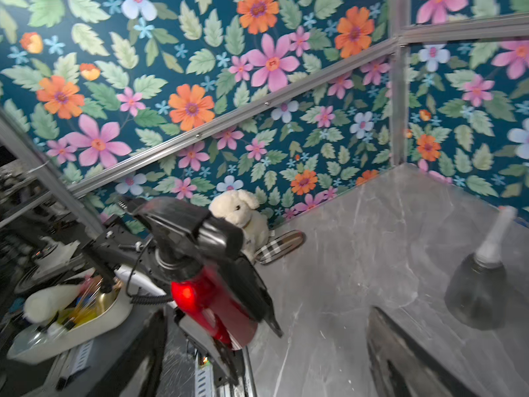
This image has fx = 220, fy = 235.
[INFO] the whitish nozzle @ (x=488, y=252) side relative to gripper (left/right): right
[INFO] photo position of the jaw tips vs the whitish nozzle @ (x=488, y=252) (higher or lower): lower
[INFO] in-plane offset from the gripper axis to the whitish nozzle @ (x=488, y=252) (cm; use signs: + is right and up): [35, -14]
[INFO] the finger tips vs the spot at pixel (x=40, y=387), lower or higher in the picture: higher
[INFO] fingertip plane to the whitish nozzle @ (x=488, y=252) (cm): 21
